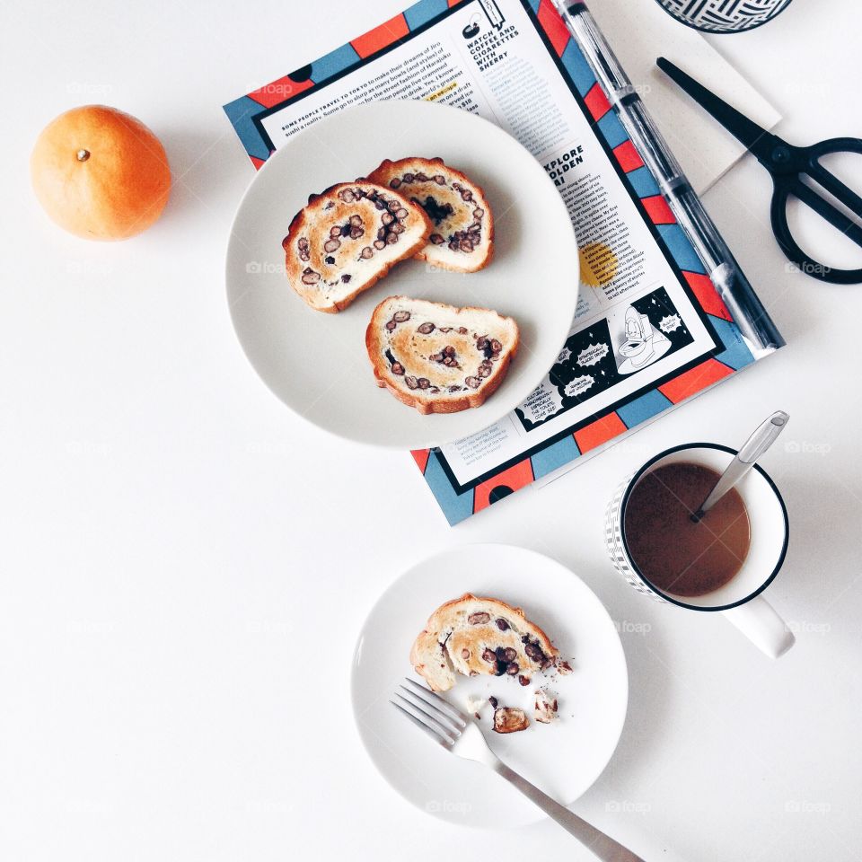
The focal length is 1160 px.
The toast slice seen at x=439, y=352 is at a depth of 26.0 in.
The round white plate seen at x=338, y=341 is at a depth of 26.2 in.
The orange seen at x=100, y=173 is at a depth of 25.1 in.
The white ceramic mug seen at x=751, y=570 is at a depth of 24.6 in.
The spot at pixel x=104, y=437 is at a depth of 27.6 in.
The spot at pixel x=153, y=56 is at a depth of 27.4 in.
